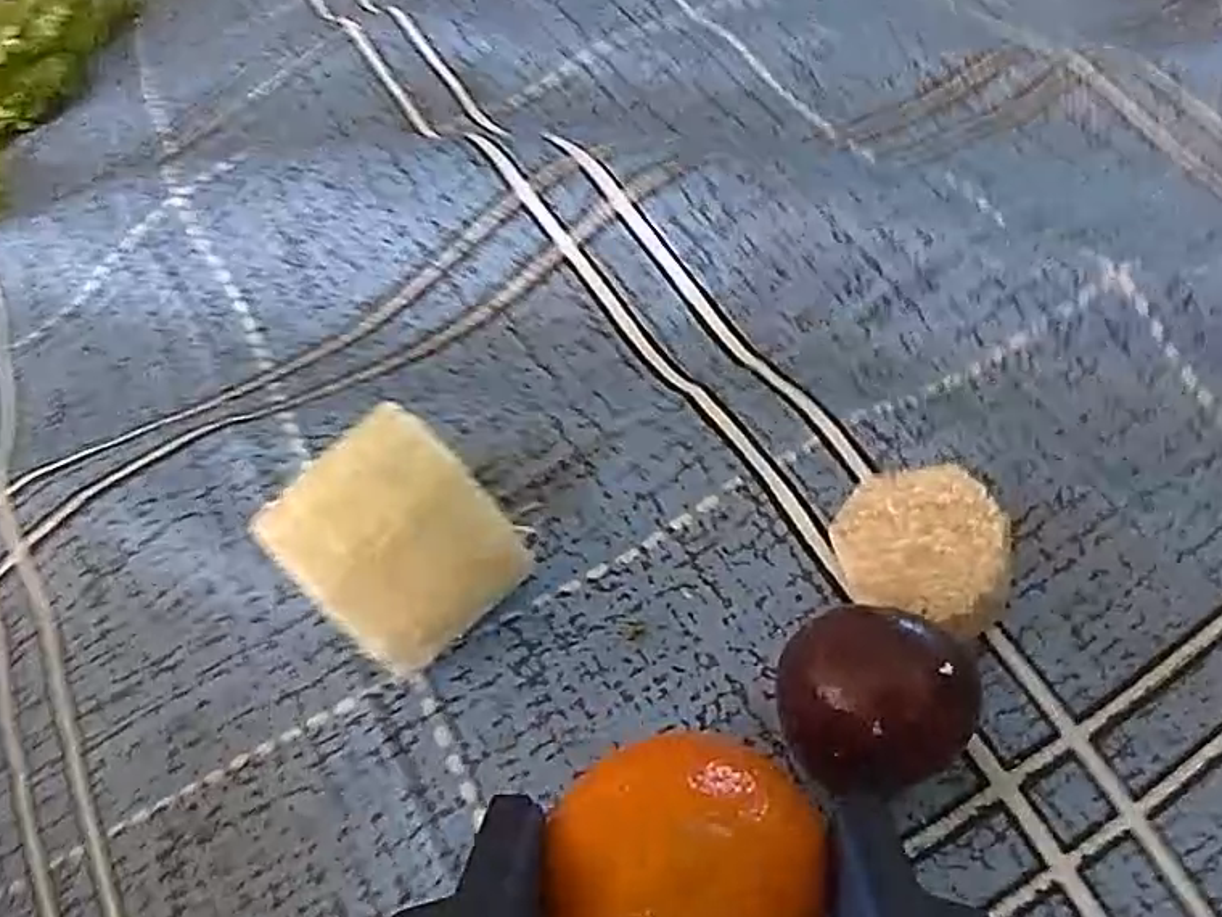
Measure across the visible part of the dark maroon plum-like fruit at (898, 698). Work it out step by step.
True size ≈ 2.7 cm
Edges: (777, 698), (980, 698)
Size in the image = 980 - 777 = 203 px
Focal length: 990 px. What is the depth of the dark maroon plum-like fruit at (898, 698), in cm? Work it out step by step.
Distance = focal length × true size / size in the image = 990 × 2.7 / 203 = 13.2 cm
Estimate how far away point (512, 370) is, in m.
0.20
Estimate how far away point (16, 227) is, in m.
0.23
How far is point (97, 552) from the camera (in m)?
0.18
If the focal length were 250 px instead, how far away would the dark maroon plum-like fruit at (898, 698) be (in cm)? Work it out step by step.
Distance = focal length × true size / size in the image = 250 × 2.7 / 203 = 3.3 cm
